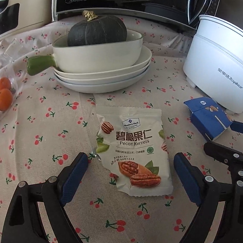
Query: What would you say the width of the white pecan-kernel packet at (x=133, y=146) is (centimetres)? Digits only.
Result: 7.1
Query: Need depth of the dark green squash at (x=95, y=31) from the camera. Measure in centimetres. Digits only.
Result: 12.5
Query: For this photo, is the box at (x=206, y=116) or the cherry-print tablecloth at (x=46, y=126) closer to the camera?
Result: cherry-print tablecloth
